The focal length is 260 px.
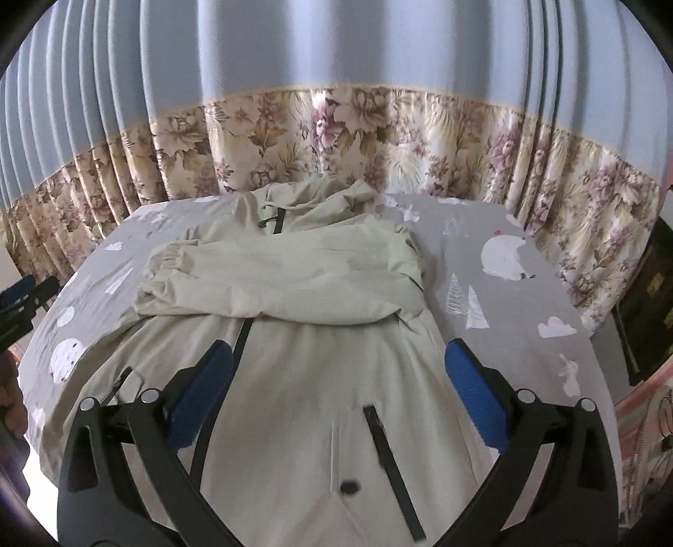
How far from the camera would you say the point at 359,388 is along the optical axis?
0.23 metres

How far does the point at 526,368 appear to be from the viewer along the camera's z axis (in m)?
0.23

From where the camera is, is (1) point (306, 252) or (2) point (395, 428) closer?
(2) point (395, 428)

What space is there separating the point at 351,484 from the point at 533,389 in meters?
0.22

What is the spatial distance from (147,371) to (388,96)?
70.4 centimetres

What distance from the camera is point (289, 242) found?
35.6 centimetres

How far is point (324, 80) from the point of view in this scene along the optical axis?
45.5cm

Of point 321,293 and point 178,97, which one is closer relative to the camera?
point 321,293

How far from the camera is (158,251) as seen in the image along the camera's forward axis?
1.219ft

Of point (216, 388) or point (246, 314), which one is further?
point (246, 314)

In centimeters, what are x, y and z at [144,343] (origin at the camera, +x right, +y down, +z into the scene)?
(-24.8, 9.6, 25.8)

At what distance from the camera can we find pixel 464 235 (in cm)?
42.7

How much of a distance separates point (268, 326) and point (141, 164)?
2.193 ft

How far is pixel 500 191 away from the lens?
537mm

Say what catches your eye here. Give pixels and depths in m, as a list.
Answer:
- pale beige jacket (315, 378): 0.244 m
- grey sheet (504, 315): 0.288 m

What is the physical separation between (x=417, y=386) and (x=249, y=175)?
59.1 centimetres

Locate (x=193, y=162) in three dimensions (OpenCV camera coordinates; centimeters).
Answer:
(-41.2, -30.8, 62.1)

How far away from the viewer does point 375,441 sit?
19.0 cm
